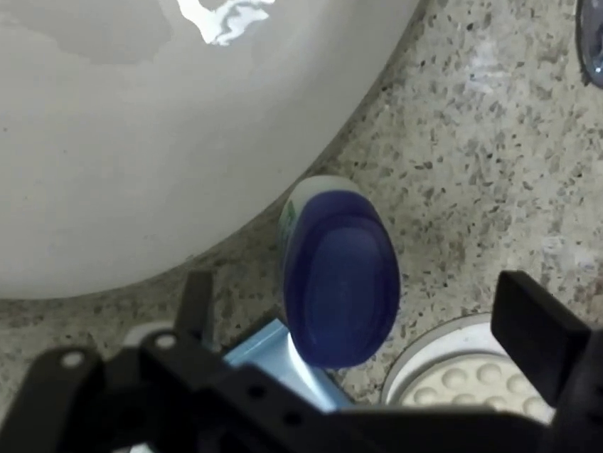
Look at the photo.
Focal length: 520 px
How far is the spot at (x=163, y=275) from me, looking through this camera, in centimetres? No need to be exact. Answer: I'd say 21cm.
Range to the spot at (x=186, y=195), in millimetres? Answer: Maybe 200mm.
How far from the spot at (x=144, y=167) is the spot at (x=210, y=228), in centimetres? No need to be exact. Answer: My estimate is 4cm.
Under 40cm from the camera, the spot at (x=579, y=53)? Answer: Yes
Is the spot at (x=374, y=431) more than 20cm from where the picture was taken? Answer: No
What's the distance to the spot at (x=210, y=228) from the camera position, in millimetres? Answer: Close to 206mm.
